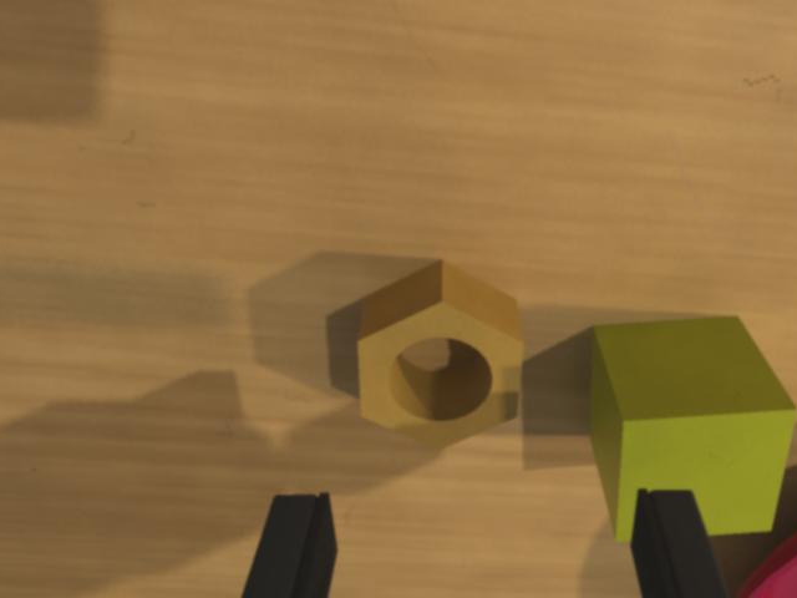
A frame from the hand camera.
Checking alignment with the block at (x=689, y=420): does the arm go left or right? The block at (x=689, y=420)? right.
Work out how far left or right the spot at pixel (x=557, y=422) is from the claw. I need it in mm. Looks like 22 mm to the right.
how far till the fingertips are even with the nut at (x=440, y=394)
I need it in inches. 2.2 in more.
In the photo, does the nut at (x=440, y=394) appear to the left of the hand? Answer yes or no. yes
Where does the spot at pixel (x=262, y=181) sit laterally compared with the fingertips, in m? Should be 0.051 m to the left.
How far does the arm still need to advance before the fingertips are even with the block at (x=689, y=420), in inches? 1.1 in in the pointing direction.
